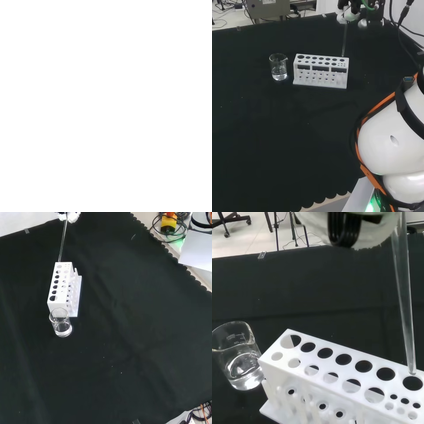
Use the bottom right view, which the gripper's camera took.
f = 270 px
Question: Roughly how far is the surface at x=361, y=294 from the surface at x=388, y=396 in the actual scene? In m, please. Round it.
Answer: roughly 0.34m

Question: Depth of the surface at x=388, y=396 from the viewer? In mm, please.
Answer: roughly 297mm

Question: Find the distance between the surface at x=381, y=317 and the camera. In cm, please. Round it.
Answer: roughly 54cm

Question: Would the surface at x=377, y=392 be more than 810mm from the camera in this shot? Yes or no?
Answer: no

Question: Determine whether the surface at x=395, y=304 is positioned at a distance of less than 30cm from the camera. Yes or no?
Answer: no

